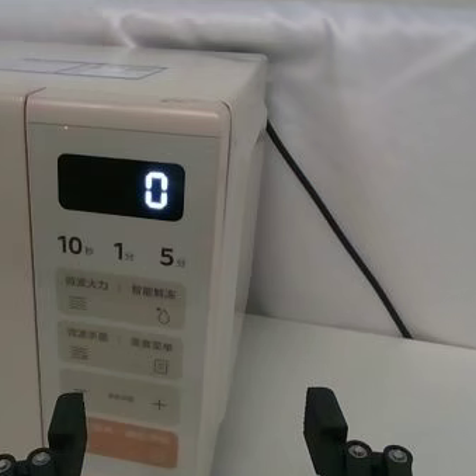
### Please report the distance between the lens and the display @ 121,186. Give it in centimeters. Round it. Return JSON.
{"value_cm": 22}

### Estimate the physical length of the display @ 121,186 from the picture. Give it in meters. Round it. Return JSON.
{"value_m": 0.05}

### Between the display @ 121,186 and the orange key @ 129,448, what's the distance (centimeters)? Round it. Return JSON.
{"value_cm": 13}

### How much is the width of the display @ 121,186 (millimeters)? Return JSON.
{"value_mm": 23}

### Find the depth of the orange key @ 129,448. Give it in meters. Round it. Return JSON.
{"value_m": 0.27}

